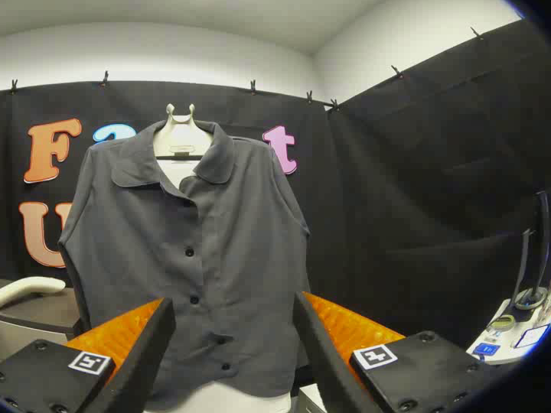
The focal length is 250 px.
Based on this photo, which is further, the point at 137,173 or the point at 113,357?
the point at 137,173

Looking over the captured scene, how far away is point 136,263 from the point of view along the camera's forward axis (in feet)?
1.168

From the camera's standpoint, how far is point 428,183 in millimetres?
974

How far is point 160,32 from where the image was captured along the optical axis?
124.9 centimetres

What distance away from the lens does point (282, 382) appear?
39.2 centimetres

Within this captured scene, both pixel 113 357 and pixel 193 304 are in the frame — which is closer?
pixel 113 357

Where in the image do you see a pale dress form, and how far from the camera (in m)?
[182, 138], 0.461 m

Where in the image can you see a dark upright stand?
(543, 236)

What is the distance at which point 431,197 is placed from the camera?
0.966 m

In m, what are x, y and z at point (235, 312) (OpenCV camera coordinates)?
(-0.062, 0.211, 0.396)

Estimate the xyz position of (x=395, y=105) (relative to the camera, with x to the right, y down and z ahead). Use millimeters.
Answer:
(642, -577, 1091)

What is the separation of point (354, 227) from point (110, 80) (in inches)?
63.17

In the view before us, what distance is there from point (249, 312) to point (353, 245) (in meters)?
1.022

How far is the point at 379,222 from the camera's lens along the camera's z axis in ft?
3.896

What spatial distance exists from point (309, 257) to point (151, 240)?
93.9 centimetres

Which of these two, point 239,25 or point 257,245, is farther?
point 239,25

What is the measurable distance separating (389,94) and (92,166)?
4.409 ft

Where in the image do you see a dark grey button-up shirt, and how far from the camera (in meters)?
(196,256), 0.396 meters

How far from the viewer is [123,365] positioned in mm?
63

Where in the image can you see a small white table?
(513, 336)

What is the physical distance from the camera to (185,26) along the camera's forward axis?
4.479ft
